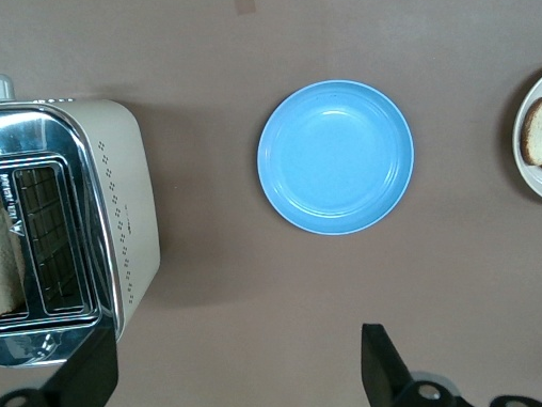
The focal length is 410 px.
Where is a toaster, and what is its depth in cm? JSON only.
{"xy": [64, 166], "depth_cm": 35.6}
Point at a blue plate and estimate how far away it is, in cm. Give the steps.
Pixel: (336, 145)
Opposite edges: (257, 157), (413, 157)
Span in the image = 413 - 257 = 156 px
True span ≈ 20.1 cm
Distance = focal length * true span / span in the image = 410 * 20.1 / 156 = 52.8 cm
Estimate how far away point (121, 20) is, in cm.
50.5
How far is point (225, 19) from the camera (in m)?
0.51
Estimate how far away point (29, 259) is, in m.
0.37
